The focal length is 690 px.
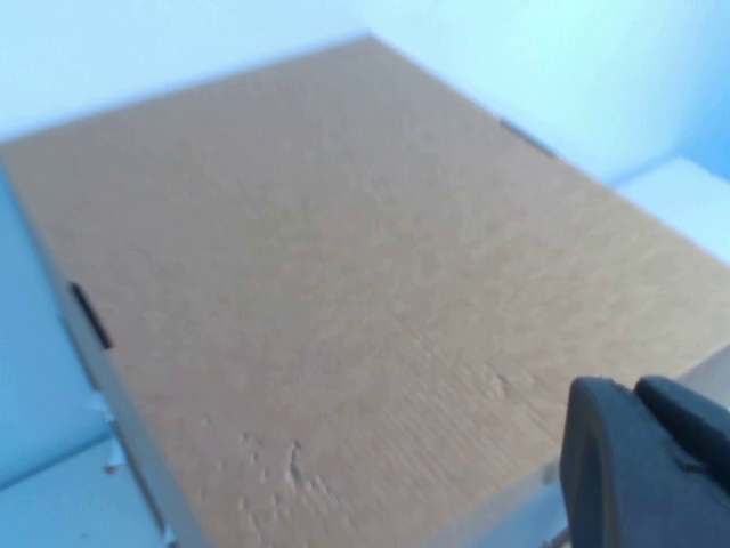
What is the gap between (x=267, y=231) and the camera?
0.362m

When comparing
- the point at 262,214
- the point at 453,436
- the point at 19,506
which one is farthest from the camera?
the point at 19,506

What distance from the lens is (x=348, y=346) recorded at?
0.305 meters

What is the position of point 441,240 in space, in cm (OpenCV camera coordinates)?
(4.3, -2.2, 35.6)

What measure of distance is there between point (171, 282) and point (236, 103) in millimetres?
169

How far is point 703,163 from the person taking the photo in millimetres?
963

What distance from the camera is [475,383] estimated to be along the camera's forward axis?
29.0 centimetres

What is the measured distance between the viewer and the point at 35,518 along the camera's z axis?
0.547m

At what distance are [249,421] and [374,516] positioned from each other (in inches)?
2.51

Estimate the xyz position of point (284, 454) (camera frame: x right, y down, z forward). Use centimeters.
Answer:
(-2.8, 6.6, 26.6)

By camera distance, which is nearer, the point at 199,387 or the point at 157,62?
the point at 199,387

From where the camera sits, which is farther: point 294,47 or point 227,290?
point 294,47

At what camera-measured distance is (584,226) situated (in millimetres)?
361

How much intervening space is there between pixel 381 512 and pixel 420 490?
1.7 centimetres

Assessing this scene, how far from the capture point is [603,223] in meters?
0.363

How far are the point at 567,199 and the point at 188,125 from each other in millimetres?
234

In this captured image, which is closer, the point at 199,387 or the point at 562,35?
the point at 199,387

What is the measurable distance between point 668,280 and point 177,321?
23.2 cm

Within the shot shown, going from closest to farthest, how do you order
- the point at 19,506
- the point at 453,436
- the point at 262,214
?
the point at 453,436
the point at 262,214
the point at 19,506

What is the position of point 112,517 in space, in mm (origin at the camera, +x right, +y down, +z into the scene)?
(-193, 184, 548)

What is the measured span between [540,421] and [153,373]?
0.529ft

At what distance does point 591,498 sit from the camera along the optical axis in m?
0.101

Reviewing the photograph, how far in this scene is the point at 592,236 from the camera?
1.168ft
